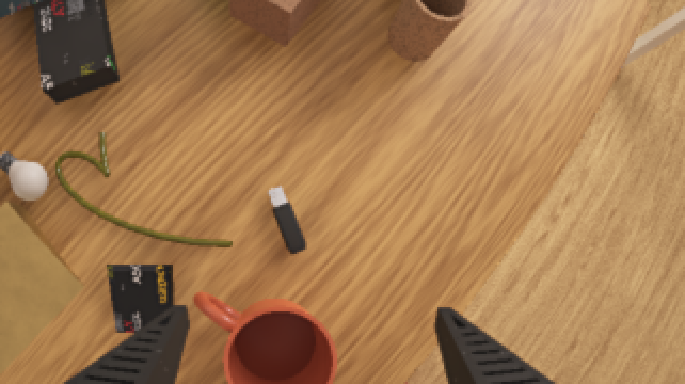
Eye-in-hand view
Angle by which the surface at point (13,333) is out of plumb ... 71 deg
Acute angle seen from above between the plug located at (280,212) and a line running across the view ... 68 deg
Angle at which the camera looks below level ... 76 deg
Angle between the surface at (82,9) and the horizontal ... 0 deg
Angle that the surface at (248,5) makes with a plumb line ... 0 deg
